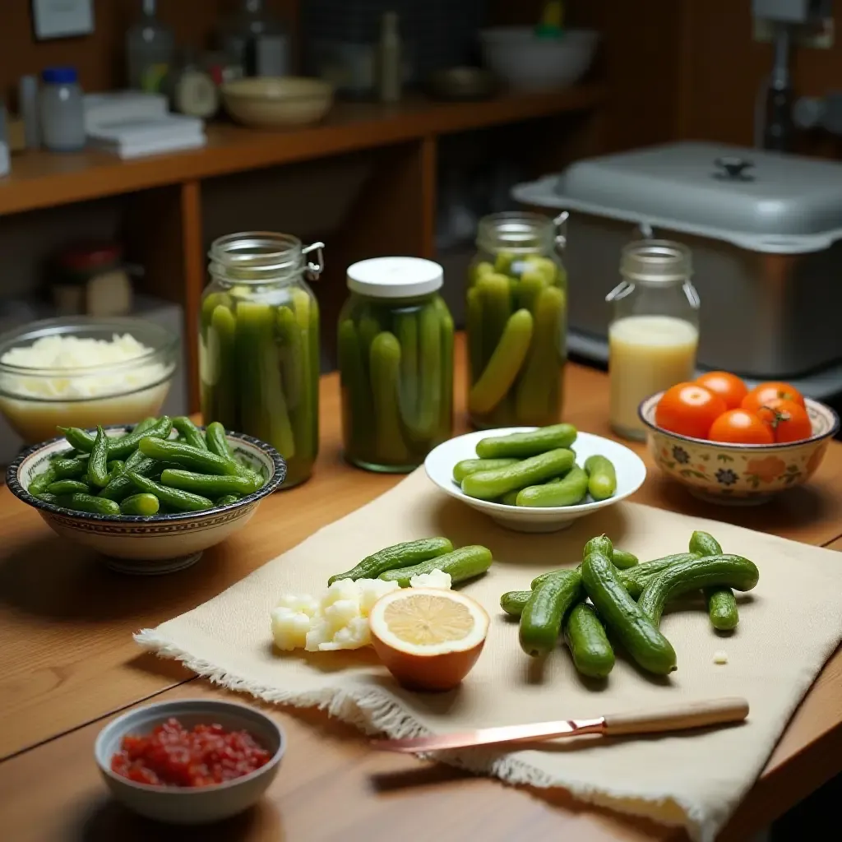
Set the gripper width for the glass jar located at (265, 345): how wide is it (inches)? 3.8in
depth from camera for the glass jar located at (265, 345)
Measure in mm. 1594mm
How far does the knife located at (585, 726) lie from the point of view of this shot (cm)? 125.8cm
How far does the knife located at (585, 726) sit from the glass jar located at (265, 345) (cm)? 47.7cm
